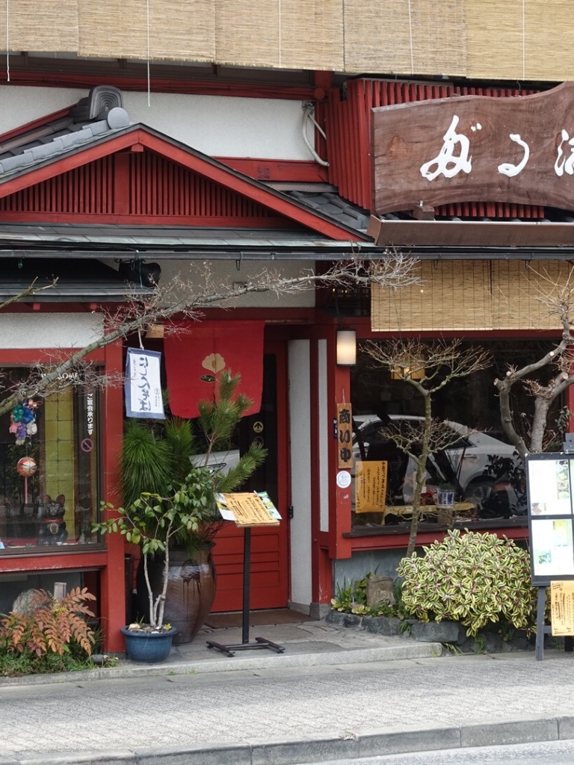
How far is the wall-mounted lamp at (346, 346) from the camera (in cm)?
1253.1
